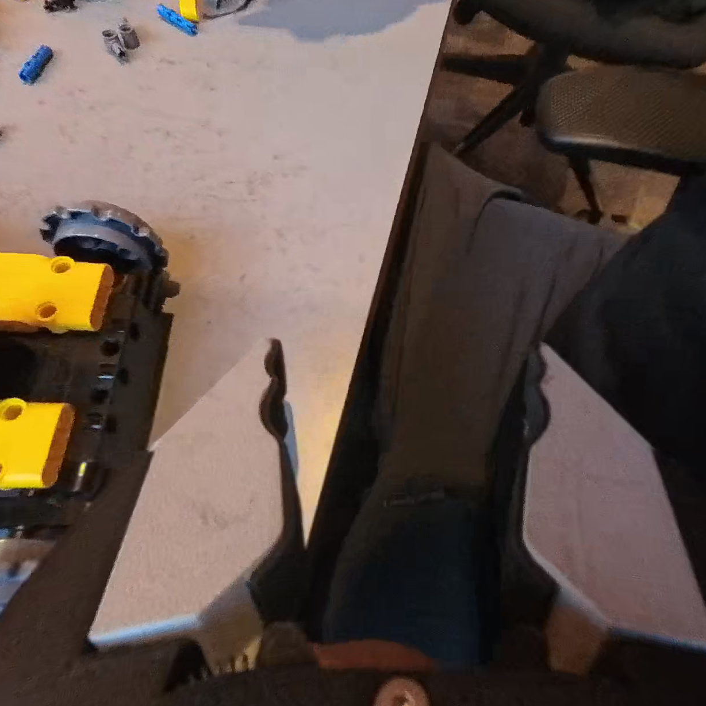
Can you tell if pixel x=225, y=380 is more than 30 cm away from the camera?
no
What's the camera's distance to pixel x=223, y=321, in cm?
Roughly 19.8 cm.
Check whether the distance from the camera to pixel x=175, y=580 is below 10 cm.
yes
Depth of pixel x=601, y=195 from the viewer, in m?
1.170 m from the camera.
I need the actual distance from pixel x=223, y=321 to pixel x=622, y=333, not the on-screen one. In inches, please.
I get 7.4 in.
